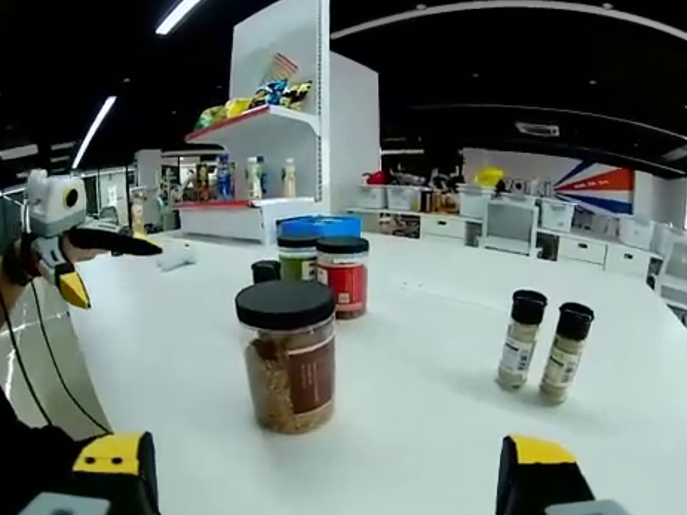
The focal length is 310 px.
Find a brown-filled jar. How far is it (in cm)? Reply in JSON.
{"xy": [288, 316], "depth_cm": 22.7}
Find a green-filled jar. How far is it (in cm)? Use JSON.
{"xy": [298, 250], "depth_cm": 52.1}
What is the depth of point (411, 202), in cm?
265.6
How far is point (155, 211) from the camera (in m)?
5.116
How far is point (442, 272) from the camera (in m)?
0.767
